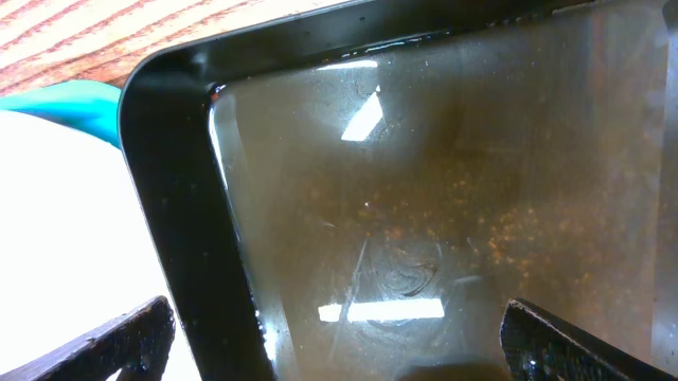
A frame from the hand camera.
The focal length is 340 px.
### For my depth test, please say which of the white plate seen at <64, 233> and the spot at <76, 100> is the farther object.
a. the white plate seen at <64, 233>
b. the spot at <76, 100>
a. the white plate seen at <64, 233>

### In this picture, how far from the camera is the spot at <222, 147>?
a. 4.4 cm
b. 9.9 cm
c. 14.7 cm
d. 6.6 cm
c. 14.7 cm

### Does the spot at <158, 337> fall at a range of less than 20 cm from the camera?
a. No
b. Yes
b. Yes

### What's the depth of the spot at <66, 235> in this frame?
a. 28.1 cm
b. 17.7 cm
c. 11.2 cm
b. 17.7 cm

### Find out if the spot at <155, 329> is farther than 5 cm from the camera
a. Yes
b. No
a. Yes

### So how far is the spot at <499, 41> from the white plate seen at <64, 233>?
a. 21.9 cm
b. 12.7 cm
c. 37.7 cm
a. 21.9 cm

